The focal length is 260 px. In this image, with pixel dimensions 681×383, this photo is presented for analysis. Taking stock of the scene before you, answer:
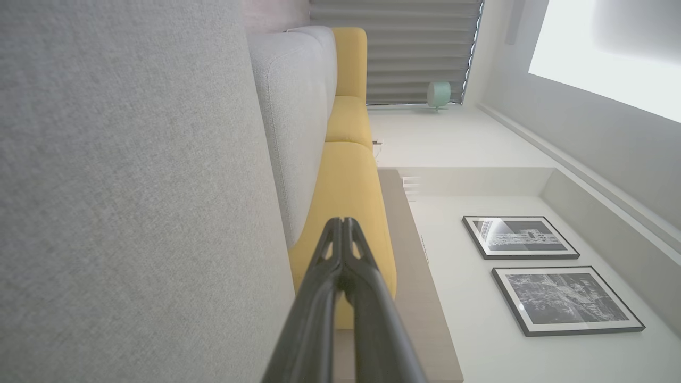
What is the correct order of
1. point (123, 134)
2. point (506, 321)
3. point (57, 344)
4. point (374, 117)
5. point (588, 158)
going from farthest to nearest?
point (374, 117) > point (588, 158) > point (506, 321) > point (123, 134) > point (57, 344)

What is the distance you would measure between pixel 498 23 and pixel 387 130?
82.24 inches

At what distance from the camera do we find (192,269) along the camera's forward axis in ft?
0.673

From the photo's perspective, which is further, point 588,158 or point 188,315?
point 588,158

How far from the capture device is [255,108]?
1.213 feet

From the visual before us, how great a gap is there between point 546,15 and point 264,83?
3.177m

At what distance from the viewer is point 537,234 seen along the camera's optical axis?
1763 millimetres

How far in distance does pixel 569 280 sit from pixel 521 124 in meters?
2.009

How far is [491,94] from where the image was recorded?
341.8 cm

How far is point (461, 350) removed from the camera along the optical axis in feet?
3.857

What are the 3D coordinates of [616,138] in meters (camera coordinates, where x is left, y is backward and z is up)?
(-1.982, -1.761, 0.465)

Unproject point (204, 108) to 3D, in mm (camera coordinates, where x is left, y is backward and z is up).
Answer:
(117, -221, 81)

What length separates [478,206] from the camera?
2100 millimetres

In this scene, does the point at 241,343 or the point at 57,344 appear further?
the point at 241,343

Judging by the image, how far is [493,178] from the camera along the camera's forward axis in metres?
2.134

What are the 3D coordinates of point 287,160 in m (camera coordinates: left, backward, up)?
(0.133, -0.660, 0.108)

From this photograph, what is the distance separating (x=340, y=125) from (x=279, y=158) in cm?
137.5

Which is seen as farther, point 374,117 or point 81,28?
point 374,117

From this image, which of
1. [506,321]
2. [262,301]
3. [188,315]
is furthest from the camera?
[506,321]

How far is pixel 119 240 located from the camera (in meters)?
0.142

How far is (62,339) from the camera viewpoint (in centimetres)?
11.4

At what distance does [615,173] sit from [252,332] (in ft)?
8.387

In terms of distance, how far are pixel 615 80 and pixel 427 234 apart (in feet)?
5.667
